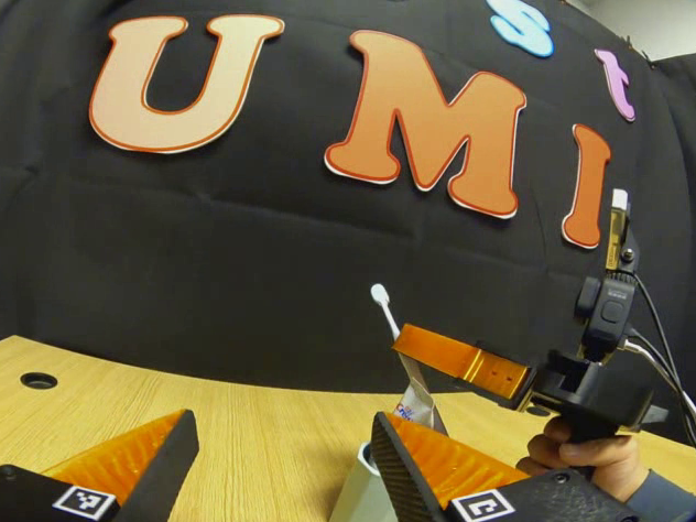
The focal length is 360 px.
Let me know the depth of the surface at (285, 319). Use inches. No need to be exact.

Maybe 21 in.

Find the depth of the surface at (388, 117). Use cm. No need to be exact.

It's 55 cm away.

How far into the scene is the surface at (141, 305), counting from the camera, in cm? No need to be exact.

About 48 cm.

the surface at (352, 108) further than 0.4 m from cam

yes

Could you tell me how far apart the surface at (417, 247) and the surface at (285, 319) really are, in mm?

About 256 mm.

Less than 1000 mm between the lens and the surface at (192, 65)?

yes

